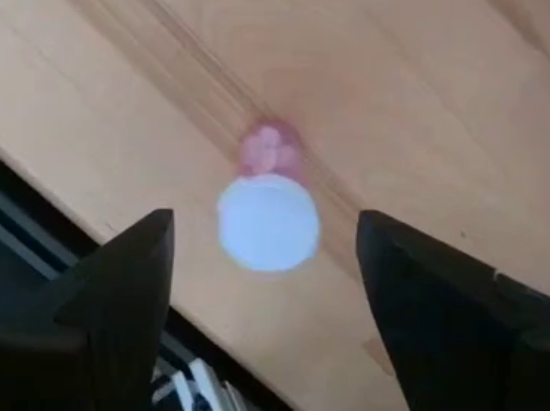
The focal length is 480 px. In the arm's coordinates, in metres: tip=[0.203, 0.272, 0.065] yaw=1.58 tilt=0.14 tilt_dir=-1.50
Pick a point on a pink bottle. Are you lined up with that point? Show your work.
Pink bottle: at (267, 208)
Where the gripper would land: (276, 201)
Error right in the image ~ -0.003 m
Error up in the image ~ -0.002 m
Image right, in the arm's axes = (cos(yaw), sin(yaw)) = (cos(1.58), sin(1.58)) = (-0.009, 1.000)
Image up, in the arm's axes = (-sin(yaw), cos(yaw)) = (-1.000, -0.009)
Move = error right * image right + error up * image up = -0.003 * (-0.009, 1.000) + (-0.002) * (-1.000, -0.009) = (0.002, -0.003) m
Goal = tip + move = (0.203, 0.272) + (0.002, -0.003) = (0.205, 0.269) m
Length of the move = sqrt(0.002**2 + (-0.003)**2) = 0.004 m
Lined up (within 0.02 m)? 0.004 < 0.02, so yes
